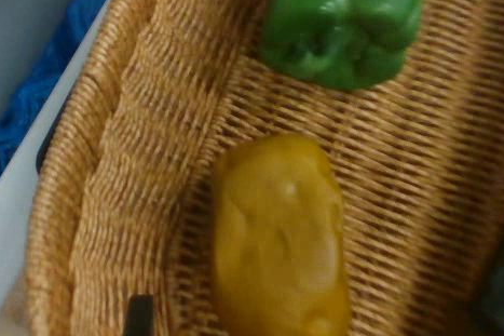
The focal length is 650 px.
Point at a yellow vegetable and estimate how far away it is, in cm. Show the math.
Location: (281, 245)
Endpoints: (212, 256), (343, 248)
Apparent size = √((343 - 212)² + (256 - 248)²) = 131 px
Real size ≈ 5.0 cm
Distance from the camera = focal length · real size / apparent size = 650 · 5.0 / 131 = 24.8 cm
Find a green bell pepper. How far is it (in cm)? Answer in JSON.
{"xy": [345, 9], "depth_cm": 26.4}
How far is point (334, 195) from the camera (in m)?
0.253
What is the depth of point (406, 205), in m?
0.297
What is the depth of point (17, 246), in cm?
32.3
